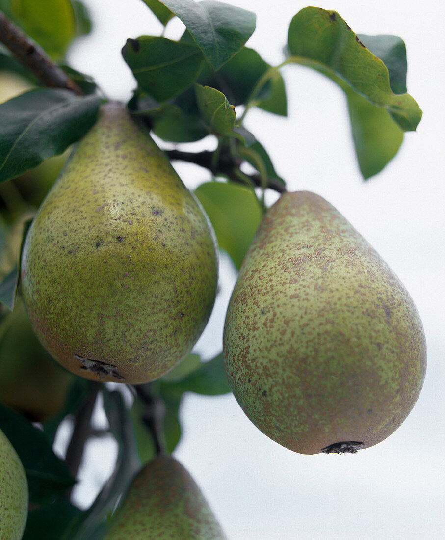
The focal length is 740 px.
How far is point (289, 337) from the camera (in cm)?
21.1
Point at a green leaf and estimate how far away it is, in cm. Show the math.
Location: (347, 62)
Edges: (294, 16), (418, 121)
Size in pixels = √((418 − 294)² + (121 − 16)²) = 162 px
Physical size ≈ 5.4 cm
Distance from the camera = focal length × physical size / size in pixels = 740 × 5.4 / 162 = 24.7 cm
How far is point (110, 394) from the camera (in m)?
0.325
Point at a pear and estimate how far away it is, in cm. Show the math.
Location: (119, 259)
Edges: (115, 102), (119, 381)
Size in pixels = √((119 − 115)² + (381 − 102)²) = 279 px
Physical size ≈ 8.6 cm
Distance from the camera = focal length × physical size / size in pixels = 740 × 8.6 / 279 = 22.8 cm
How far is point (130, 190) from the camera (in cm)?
23.4
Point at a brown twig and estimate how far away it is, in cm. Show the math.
Location: (223, 167)
Edges: (166, 150), (285, 187)
Size in pixels = √((285 − 166)² + (187 − 150)²) = 125 px
Physical size ≈ 4.8 cm
Distance from the camera = focal length × physical size / size in pixels = 740 × 4.8 / 125 = 28.4 cm
